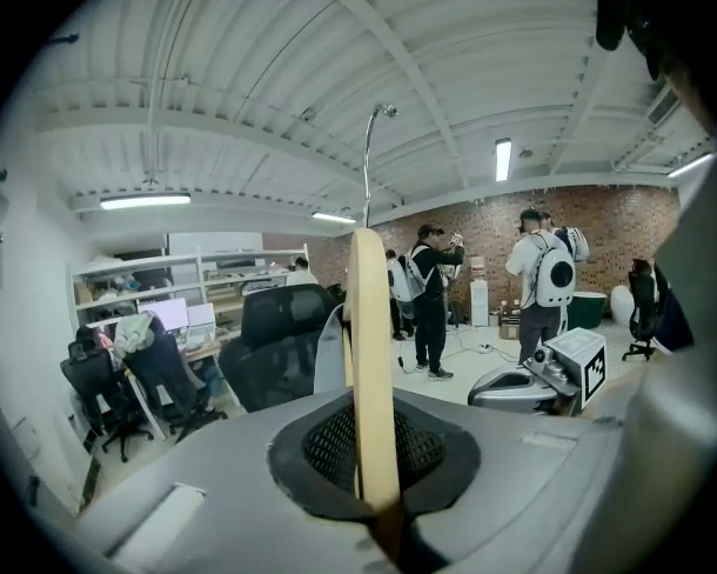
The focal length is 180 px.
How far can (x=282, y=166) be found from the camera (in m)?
2.08

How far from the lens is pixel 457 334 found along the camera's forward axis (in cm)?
266.0

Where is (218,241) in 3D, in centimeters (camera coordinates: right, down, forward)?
(-309.3, -101.1, 325.6)

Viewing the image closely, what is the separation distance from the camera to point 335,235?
15.901ft

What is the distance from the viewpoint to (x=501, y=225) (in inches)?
103.39

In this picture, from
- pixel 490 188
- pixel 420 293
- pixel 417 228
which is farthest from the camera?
pixel 417 228

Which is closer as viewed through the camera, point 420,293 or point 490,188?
point 420,293

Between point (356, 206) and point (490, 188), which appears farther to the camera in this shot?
point (356, 206)

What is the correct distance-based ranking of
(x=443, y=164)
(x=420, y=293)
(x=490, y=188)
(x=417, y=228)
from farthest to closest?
(x=417, y=228), (x=490, y=188), (x=443, y=164), (x=420, y=293)

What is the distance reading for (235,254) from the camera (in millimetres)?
2493

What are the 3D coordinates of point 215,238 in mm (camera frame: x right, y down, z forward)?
(-3132, -1085, 3212)

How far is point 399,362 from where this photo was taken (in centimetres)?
201.2

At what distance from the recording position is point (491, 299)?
112.71 inches

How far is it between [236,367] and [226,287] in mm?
2473

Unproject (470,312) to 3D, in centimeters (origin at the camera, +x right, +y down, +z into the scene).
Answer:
(219.1, 48.9, 310.4)

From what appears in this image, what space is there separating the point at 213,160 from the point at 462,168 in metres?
3.43

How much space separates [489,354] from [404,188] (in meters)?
3.31

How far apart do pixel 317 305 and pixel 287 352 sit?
0.659 feet

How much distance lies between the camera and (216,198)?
2.22 meters

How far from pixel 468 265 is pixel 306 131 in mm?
3362

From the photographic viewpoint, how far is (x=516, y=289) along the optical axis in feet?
8.46

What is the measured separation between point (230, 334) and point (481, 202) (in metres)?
4.86

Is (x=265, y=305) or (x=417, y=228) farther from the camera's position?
(x=417, y=228)
